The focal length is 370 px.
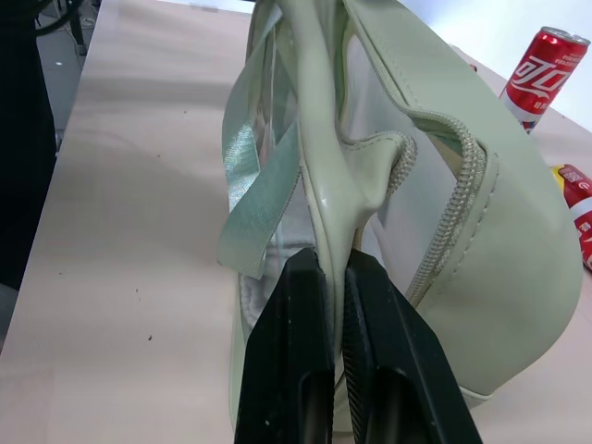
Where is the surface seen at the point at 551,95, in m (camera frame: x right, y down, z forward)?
(0.310, -0.151, 0.432)

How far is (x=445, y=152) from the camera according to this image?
0.294ft

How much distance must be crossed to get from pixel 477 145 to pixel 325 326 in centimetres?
5.6

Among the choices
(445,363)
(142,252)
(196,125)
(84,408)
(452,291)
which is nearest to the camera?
(445,363)

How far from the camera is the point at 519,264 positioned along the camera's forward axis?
0.287ft

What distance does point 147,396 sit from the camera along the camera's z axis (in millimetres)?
174

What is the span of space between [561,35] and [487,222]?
43.8 cm

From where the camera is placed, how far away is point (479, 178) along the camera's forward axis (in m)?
0.081

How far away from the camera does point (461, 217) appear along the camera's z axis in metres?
0.082

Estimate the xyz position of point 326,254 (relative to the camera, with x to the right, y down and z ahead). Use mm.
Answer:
(7, 7, 80)

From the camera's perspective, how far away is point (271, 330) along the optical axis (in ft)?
0.221

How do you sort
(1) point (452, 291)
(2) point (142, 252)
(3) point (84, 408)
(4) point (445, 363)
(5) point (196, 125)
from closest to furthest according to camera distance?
(4) point (445, 363), (1) point (452, 291), (3) point (84, 408), (2) point (142, 252), (5) point (196, 125)

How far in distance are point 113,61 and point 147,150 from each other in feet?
0.653

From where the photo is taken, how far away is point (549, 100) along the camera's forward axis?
17.15 inches

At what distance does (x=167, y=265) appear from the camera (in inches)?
9.27

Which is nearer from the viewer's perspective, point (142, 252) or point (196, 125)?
point (142, 252)

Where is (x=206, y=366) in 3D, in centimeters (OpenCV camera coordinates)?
(-4.5, 7.6, 19.2)

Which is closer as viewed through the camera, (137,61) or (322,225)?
(322,225)

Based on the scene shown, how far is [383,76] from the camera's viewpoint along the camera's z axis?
0.364ft

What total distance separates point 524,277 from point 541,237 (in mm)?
10

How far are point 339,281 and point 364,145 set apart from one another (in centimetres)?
4.0

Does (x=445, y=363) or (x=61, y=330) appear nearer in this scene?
(x=445, y=363)

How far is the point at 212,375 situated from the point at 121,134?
0.245 meters
